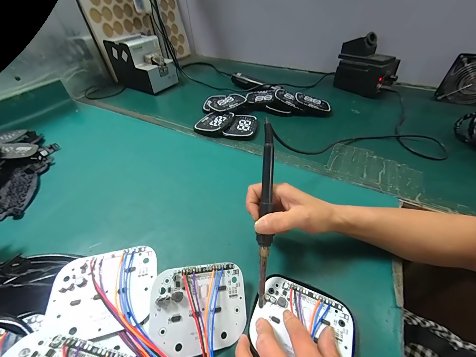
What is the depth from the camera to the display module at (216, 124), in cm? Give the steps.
Edges: (195, 123), (230, 124)
True size parallel to the image plane ≈ 9.2 cm
Apparent size = sqrt((230 - 195)^2 + (124 - 123)^2) = 35 px
Focal length ≈ 210 px
Depth = focal length * true size / apparent size = 210 * 9.2 / 35 = 55.2 cm
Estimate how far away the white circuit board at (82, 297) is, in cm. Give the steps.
Edges: (46, 307), (152, 285)
True size parallel to the image plane ≈ 11.5 cm
Apparent size = sqrt((152 - 46)^2 + (307 - 285)^2) = 108 px
Depth = focal length * true size / apparent size = 210 * 11.5 / 108 = 22.4 cm
